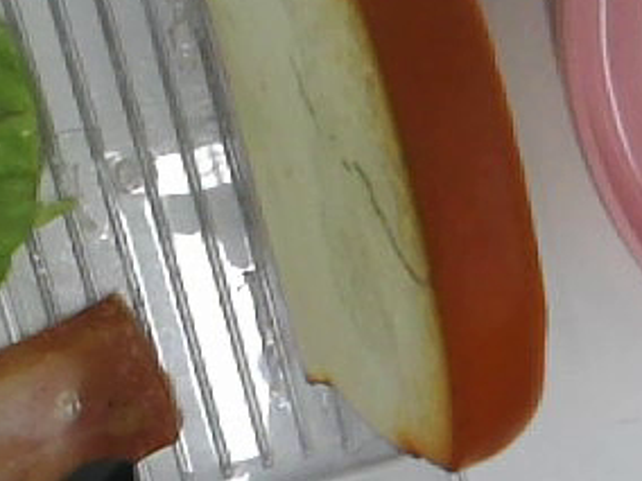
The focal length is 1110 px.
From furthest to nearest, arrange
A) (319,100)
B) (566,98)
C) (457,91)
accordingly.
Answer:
(566,98) → (319,100) → (457,91)

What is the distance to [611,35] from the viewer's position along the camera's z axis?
0.916 ft

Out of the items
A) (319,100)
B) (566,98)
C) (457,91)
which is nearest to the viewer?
(457,91)

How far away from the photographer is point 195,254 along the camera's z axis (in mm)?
297

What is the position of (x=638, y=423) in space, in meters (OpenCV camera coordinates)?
(0.088, 0.051, 0.304)

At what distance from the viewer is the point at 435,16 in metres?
0.162

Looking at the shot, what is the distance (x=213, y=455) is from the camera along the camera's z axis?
0.303 m

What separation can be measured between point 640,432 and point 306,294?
11.0 cm

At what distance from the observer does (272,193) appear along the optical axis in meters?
0.271

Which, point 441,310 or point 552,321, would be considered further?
point 552,321

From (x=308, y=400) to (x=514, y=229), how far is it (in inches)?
5.88

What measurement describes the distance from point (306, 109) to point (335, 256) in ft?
0.095

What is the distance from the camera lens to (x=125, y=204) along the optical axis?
296 millimetres

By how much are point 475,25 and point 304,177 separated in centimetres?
7.2

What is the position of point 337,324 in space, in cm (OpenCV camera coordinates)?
(0.4, 1.7, 23.0)

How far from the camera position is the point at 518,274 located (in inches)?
6.44

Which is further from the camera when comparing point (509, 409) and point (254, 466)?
point (254, 466)

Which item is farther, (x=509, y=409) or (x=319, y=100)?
(x=319, y=100)

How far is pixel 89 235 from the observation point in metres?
0.297

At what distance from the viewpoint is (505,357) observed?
0.167 meters

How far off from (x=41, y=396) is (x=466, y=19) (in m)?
0.178

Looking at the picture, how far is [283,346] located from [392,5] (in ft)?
0.499

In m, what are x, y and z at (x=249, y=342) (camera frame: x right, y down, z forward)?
(-0.019, 0.027, 0.299)
